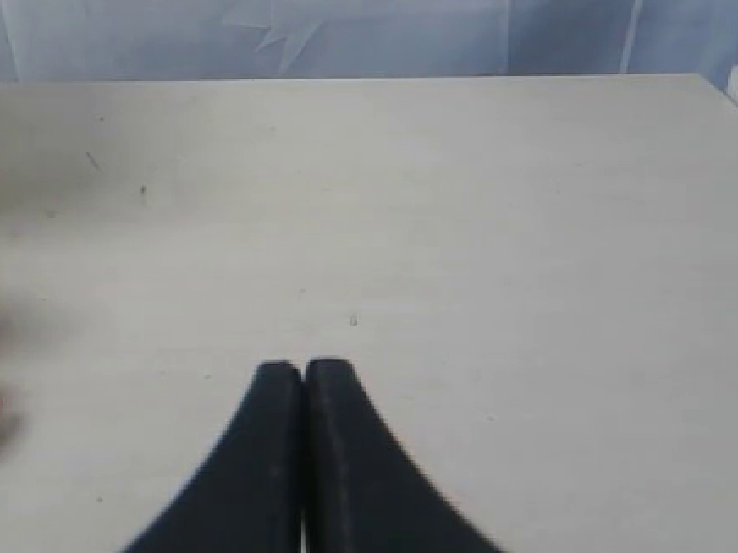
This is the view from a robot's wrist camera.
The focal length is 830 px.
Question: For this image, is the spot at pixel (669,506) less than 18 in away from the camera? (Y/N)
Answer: Y

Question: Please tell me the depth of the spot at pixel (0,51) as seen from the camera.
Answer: about 29.6 in

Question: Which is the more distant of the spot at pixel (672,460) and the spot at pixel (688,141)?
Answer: the spot at pixel (688,141)

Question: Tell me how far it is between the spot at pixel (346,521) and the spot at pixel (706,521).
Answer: about 12.0 in

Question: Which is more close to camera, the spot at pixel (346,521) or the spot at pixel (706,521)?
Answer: the spot at pixel (346,521)

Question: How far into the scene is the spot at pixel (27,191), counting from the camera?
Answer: about 20.1 in

